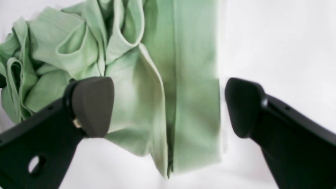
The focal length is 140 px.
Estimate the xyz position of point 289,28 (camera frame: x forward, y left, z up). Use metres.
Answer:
(0.100, -0.085, 0.046)

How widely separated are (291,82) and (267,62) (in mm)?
22

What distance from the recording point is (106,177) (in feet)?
0.696

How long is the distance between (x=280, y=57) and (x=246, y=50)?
0.076 ft

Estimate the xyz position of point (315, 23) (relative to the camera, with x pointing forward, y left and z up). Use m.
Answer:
(0.094, -0.099, 0.048)

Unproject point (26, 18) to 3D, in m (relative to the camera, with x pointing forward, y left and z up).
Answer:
(0.255, 0.257, 0.137)

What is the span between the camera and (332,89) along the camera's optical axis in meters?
0.094

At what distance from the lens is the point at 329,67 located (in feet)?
0.307

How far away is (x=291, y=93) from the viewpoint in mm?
103

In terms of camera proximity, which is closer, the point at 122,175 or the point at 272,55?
the point at 272,55

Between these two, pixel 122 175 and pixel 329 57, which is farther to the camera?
pixel 122 175

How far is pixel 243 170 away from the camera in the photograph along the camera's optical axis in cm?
12.3

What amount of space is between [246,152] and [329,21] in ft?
0.354

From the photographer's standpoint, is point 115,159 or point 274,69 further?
point 115,159

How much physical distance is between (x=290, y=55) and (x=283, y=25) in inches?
0.84

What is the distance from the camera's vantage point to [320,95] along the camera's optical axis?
0.318 feet

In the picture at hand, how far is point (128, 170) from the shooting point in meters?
0.193

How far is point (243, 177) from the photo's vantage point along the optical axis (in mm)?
124

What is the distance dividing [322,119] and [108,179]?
0.815 feet

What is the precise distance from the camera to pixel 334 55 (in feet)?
0.302

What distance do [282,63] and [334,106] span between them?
0.043m
